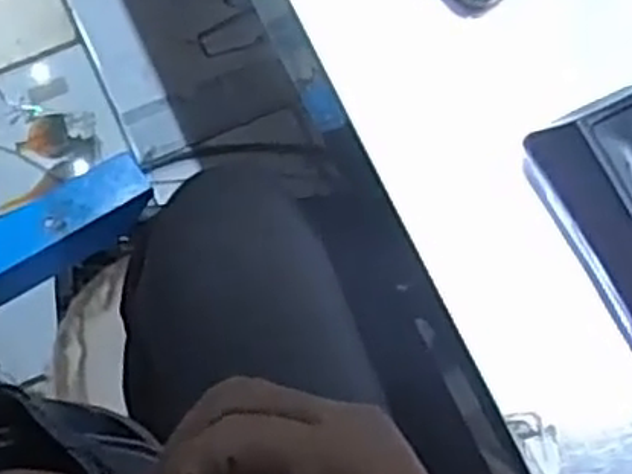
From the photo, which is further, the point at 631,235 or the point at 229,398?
the point at 631,235

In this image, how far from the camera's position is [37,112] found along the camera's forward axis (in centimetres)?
122.3

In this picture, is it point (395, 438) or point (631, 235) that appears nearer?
point (395, 438)

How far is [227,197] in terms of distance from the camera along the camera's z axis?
0.528 m

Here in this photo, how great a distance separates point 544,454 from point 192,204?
221 mm

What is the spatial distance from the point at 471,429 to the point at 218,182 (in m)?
0.187

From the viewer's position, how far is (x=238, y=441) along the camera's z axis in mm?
313

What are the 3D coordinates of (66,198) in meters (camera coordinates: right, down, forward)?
(-0.226, -0.034, 0.850)

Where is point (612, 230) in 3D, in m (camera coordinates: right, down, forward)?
(0.143, -0.004, 0.476)

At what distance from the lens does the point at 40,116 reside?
4.012 feet

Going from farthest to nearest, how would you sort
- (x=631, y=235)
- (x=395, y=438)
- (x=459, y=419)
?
(x=459, y=419) > (x=631, y=235) > (x=395, y=438)

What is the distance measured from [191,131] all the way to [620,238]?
0.853 metres

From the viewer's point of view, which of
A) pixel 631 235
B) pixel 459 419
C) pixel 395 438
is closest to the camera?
pixel 395 438

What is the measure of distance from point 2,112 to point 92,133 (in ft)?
0.416

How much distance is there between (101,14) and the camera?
1.280 metres

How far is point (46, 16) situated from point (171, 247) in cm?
84.8

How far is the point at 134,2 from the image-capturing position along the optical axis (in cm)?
128.8

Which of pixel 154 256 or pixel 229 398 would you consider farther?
pixel 154 256

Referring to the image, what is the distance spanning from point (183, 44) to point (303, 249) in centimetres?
81.6

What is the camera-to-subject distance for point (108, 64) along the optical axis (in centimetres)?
126.2

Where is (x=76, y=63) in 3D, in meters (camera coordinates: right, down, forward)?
(-0.318, -0.230, 1.241)

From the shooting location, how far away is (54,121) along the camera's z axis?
48.08 inches

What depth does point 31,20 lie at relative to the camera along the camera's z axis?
1.265 meters
